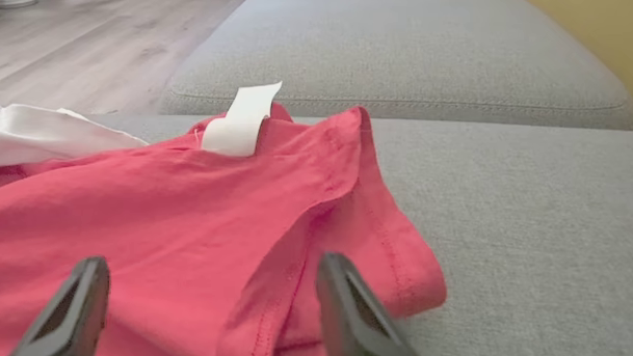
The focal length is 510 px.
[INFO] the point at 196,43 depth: 213.7 cm
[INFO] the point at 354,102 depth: 59.8 cm
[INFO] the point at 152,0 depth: 298.5 cm
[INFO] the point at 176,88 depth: 62.5 cm
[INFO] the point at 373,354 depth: 8.2 cm
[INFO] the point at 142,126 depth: 40.7 cm
